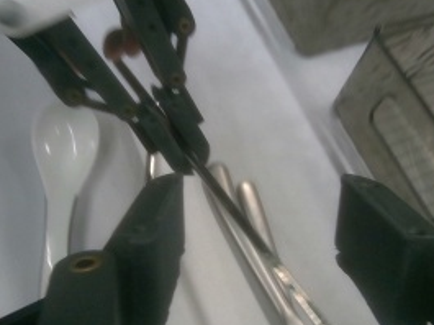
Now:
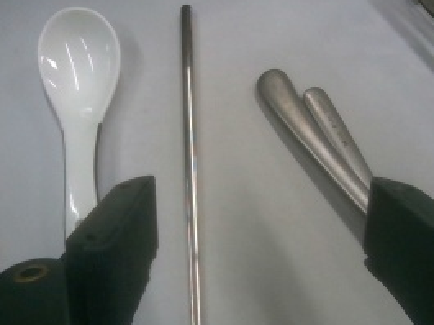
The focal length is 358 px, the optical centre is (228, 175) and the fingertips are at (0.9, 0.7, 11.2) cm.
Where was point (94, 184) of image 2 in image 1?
[67, 243]
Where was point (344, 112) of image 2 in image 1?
[267, 202]
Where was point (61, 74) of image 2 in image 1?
[49, 152]
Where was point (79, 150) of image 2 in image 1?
[58, 214]
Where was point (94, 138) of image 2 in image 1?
[71, 206]
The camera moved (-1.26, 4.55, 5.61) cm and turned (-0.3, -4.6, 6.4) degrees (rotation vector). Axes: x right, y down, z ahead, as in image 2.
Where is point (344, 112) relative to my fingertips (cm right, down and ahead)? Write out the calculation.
In image 1: (267, 202)
Lens distortion: small
Without the rotation = (267, 202) rotated by (0.3, 4.6, -6.4) degrees = (299, 194)
Disparity in y = 194 − 112 = 82 px
Pixels from centre = 194 − 175 = 19 px
Depth = (focal length × move down − pixels from centre × move ahead) / disparity = (358 × 4.55 − 19 × 5.61) / 82 = (1628.9 − 106.59) / 82 = 1522.31 / 82 = 18.6 cm
Right of the camera = (x − centre x) × depth / focal length = (344 − 228) × 18.6 / 358 = 6.0 cm
Down from the camera = (y − centre y) × depth / focal length = (112 − 175) × 18.6 / 358 = -3.3 cm
Offset = (right, down, depth) − fingertips = (6.0, -3.3, 18.6) − (0.9, 0.7, 11.2) = (5.1, -4.0, 7.4) cm
Between the fingers? no
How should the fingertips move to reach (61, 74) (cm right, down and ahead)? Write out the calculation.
In image 1: (49, 152)
Lens distortion: small
Without the rotation = (49, 152) rotated by (0.3, 4.6, -6.4) degrees = (82, 169)
Disparity in y = 169 − 74 = 95 px
Pixels from centre = 169 − 175 = -6 px
Depth = (focal length × move down − pixels from centre × move ahead) / disparity = (358 × 4.55 − (-6) × 5.61) / 95 = (1628.9 − (-33.66)) / 95 = 1662.56 / 95 = 17.5 cm
Right of the camera ≈ -8.3 cm
Down from the camera ≈ -5.0 cm
Offset = (right, down, depth) − fingertips = (-8.3, -5.0, 17.5) − (0.9, 0.7, 11.2) = (-9.2, -5.7, 6.3) cm
Between the fingers? no
